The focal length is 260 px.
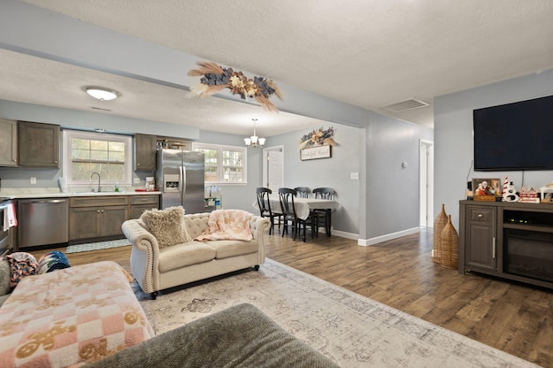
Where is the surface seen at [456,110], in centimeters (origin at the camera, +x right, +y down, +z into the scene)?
(256, -105, 371)

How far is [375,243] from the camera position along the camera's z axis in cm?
480

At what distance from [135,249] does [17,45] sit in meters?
1.99

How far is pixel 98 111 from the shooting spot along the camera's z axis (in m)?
4.90

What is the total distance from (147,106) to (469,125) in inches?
198

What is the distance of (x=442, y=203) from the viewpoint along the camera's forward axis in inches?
151

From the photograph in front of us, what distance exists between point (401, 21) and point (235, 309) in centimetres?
243

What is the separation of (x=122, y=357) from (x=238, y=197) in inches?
256

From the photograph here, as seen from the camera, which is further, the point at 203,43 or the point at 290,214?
the point at 290,214

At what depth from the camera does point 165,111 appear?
4.89 metres

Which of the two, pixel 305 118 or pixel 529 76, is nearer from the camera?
pixel 529 76

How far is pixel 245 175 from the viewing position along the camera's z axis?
742 cm

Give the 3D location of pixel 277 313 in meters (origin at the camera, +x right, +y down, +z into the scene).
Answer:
(0.01, 1.13, 2.27)

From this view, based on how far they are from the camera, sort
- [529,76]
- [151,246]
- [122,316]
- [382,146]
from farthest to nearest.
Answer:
[382,146] > [529,76] > [151,246] > [122,316]

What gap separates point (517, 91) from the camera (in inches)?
126

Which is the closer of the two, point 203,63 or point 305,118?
point 203,63

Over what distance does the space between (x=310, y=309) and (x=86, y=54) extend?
288 centimetres

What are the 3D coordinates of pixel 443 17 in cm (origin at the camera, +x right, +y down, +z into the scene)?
(133, -132, 207)

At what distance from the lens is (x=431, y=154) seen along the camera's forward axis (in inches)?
252

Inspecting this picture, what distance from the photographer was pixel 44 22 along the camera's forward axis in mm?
1965

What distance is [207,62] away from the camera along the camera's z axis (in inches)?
108

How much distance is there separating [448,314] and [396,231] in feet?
10.4

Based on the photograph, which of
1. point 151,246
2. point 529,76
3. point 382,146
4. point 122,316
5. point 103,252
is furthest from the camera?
point 382,146
